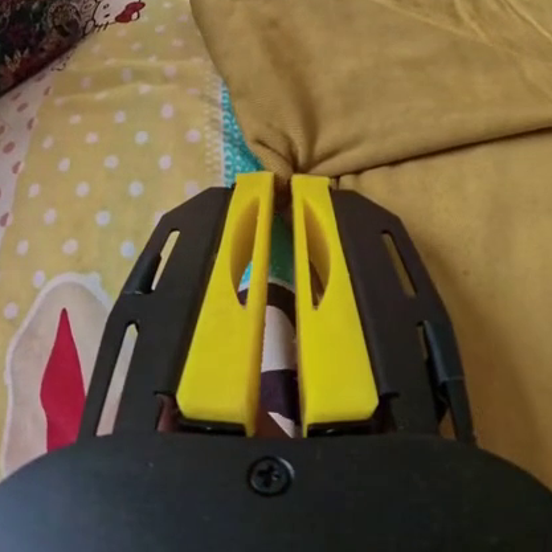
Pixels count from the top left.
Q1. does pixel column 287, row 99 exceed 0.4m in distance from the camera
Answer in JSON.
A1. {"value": false}

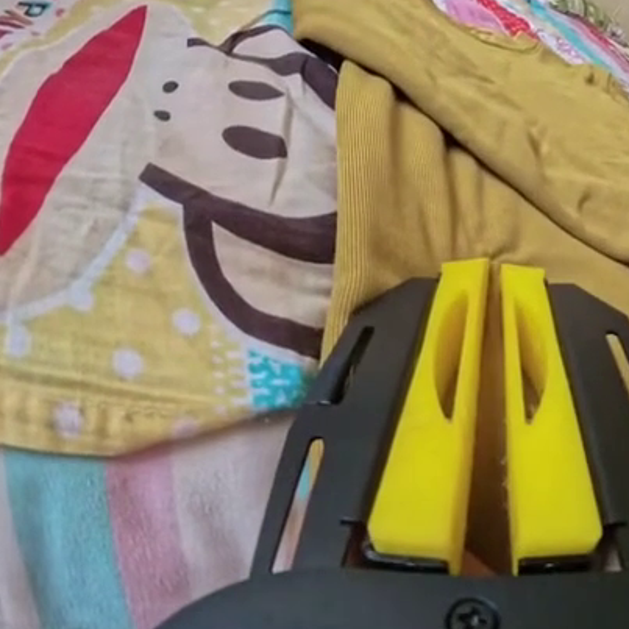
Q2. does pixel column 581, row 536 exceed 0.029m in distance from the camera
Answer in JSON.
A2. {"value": true}

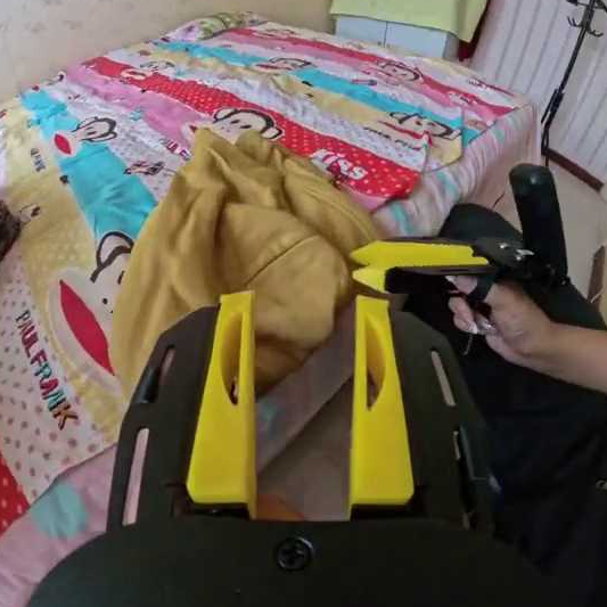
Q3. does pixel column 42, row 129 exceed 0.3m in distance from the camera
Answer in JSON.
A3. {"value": true}

